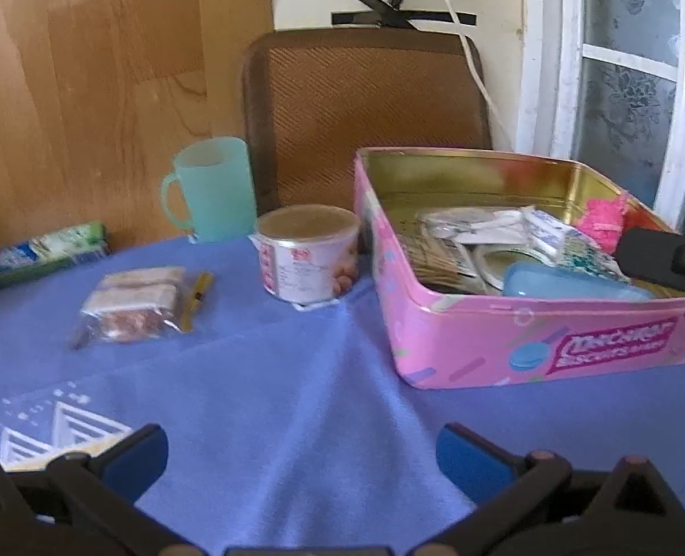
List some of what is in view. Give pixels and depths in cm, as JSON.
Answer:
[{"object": "blue cloth-covered bench", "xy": [274, 393], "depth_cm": 24.9}, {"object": "mint plastic mug", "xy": [211, 187], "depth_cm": 42.4}, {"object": "paper-lidded cup", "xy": [308, 259], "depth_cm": 31.8}]

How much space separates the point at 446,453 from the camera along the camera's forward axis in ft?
0.41

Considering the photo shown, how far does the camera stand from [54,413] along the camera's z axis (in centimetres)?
22.6

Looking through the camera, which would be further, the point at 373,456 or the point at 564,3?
the point at 564,3

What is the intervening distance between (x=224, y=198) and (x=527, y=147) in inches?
20.09

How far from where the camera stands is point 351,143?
0.53 m

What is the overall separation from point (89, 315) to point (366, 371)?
210 mm

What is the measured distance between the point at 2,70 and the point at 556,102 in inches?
31.09

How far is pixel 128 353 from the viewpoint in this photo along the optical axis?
0.924ft

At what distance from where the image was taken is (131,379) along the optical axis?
0.845 feet

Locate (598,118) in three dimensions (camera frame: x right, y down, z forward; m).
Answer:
(0.402, -0.259, 0.550)

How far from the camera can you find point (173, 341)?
0.29 meters

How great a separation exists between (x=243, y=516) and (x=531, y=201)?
49.5 cm

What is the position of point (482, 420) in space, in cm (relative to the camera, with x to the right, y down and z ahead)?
(8.3, 8.1, 23.1)

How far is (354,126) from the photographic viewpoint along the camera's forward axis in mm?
519

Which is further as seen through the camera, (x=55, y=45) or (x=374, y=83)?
(x=374, y=83)

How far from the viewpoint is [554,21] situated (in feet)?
1.76

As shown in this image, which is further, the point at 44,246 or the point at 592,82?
the point at 592,82
